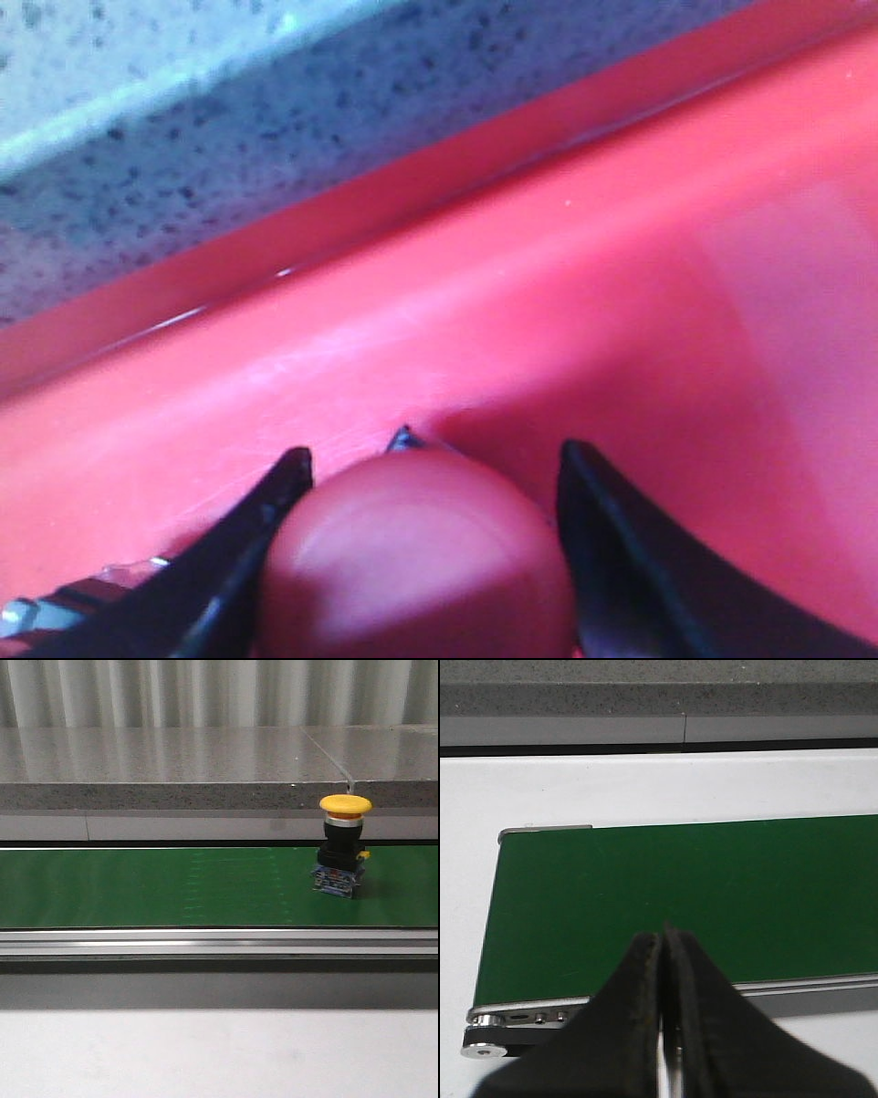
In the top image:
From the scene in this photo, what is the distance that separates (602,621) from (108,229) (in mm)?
85

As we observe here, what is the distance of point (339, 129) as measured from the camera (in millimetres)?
101

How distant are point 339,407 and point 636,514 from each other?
3.68 inches

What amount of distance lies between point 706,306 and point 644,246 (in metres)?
0.02

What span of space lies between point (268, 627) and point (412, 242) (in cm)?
11.4

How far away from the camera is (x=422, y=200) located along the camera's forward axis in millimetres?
157

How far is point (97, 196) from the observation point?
0.307 feet

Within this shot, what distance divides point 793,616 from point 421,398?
104 mm

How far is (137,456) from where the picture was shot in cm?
16.9

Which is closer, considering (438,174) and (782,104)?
(438,174)

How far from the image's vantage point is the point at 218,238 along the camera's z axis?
117 millimetres

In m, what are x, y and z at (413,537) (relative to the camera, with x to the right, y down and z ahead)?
(-0.002, 0.025, 0.076)

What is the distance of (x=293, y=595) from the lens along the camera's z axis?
72 millimetres

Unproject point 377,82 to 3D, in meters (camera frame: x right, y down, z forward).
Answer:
(-0.008, -0.032, 0.094)

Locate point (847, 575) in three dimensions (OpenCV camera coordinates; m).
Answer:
(0.085, 0.054, 0.141)

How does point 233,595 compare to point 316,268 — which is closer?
point 233,595

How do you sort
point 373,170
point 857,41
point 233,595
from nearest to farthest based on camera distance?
point 233,595 < point 373,170 < point 857,41

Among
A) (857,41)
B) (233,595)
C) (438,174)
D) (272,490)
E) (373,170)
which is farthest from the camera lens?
(857,41)

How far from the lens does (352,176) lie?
11.6cm

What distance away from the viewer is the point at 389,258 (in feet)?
0.55

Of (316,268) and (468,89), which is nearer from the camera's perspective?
(468,89)

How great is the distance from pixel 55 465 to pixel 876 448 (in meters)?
0.19

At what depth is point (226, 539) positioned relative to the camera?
0.254ft
